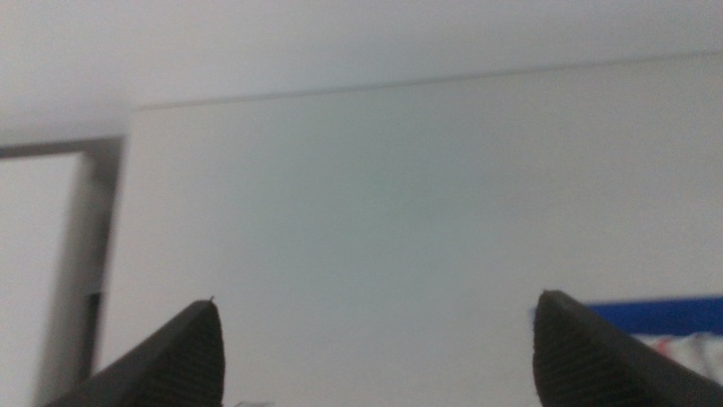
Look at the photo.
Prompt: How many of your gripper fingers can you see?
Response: I can see two gripper fingers.

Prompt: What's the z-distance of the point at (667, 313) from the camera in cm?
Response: 44.3 cm

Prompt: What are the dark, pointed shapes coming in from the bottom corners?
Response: My gripper's fingers

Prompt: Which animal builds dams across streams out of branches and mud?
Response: The beaver

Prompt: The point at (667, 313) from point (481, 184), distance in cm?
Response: 20.1 cm

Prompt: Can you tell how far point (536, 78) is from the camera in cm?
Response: 58.0 cm

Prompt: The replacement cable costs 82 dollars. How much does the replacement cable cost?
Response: 82 dollars

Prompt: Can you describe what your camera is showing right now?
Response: The view is blurry and mostly filled by a plain, pale grey surface with a faint greenish tint in the middle. Two dark gripper fingers reach in from the bottom corners, and something with a blue edge and white and reddish parts is partly visible at the lower right. On the left there is a white shape beside a dark gap.

